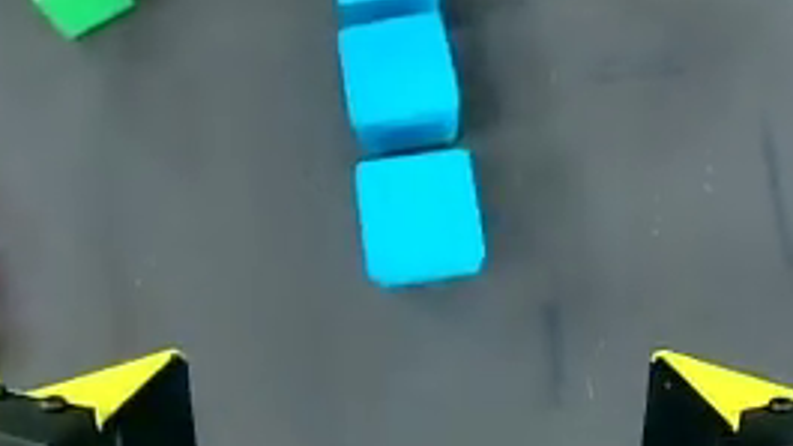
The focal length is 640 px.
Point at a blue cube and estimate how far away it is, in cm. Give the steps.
Location: (417, 208)
Edge pixels: (411, 158), (429, 282)
Size in the image = √((429 - 411)² + (282 - 158)²) = 125 px
True size ≈ 3.2 cm
Distance from the camera = focal length · true size / size in the image = 640 · 3.2 / 125 = 16.4 cm
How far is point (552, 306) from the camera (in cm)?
17.9
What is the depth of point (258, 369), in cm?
17.4
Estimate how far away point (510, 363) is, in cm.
17.4
